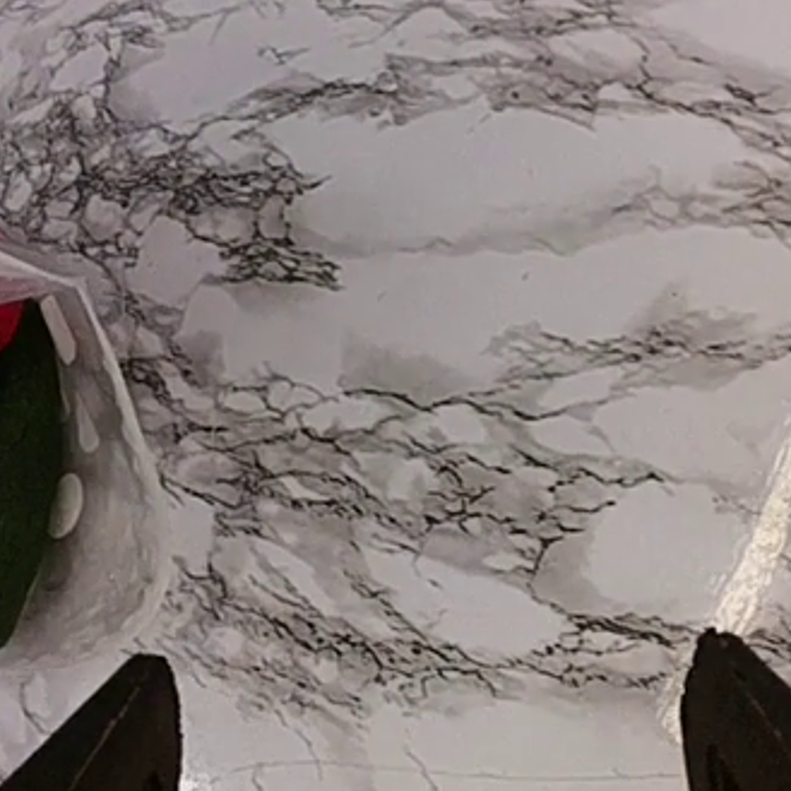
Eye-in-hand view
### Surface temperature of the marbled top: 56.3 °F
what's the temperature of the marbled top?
The marbled top is at 56.3 °F.

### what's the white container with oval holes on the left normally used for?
It's normally used for holding or carrying small items.

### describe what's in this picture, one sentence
A white marble-patterned surface with dark veins, with part of a white holed container holding something dark green and something red at the left edge, and two dark gripper fingertips at the bottom.

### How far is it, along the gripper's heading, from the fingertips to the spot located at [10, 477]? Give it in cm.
18.7 cm.

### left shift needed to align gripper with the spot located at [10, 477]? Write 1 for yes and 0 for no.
1

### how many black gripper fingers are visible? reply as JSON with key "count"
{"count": 2}

